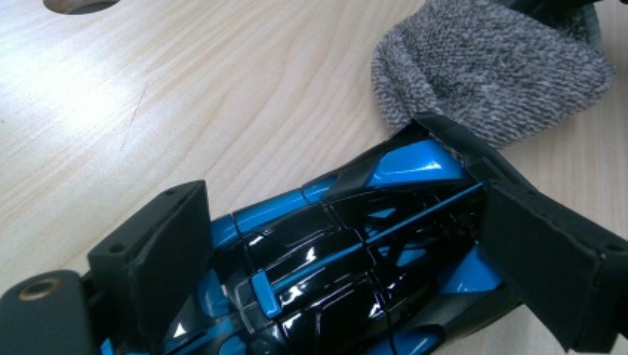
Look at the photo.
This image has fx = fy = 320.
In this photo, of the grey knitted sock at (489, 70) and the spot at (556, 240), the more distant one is the grey knitted sock at (489, 70).
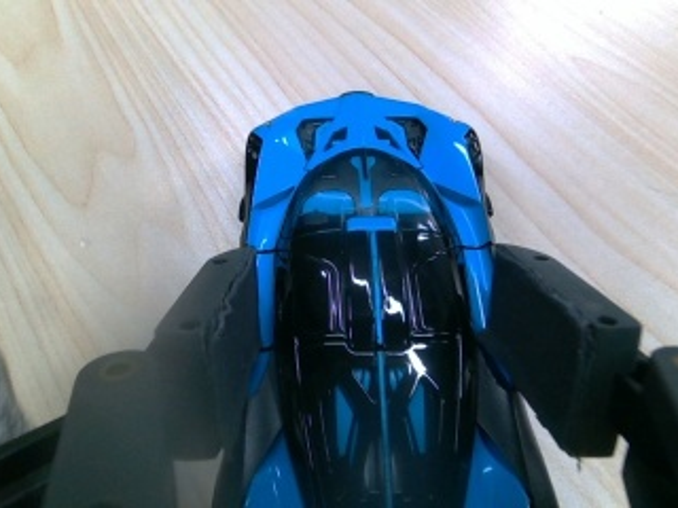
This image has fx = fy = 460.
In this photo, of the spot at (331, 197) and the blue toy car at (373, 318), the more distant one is the spot at (331, 197).
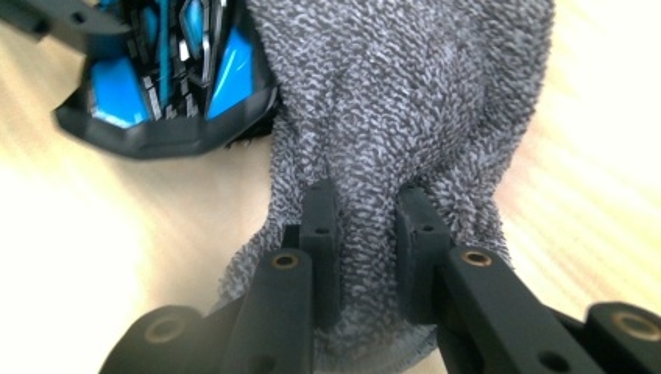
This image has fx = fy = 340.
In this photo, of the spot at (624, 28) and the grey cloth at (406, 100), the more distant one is the spot at (624, 28).
